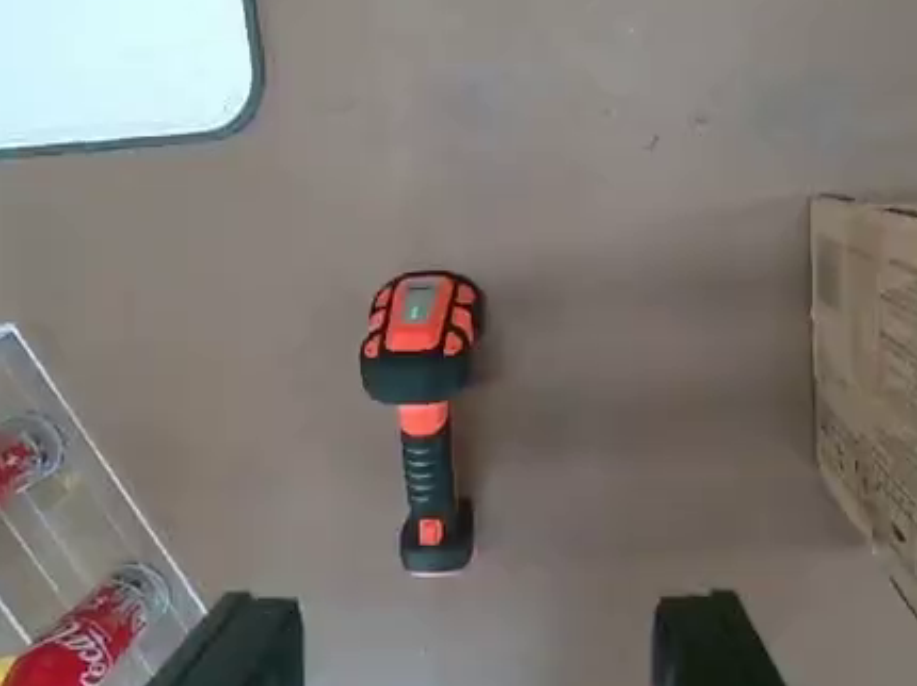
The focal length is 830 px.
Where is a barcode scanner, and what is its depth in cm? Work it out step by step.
Pixel: (427, 314)
Opposite edges: (411, 571), (425, 271)
Span in the image = sqrt((425 - 411)^2 + (571 - 271)^2) = 300 px
True span ≈ 20.0 cm
Depth = focal length * true span / span in the image = 830 * 20.0 / 300 = 55.3 cm
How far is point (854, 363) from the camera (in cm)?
47.4
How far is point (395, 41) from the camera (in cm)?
54.0
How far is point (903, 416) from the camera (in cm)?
40.1
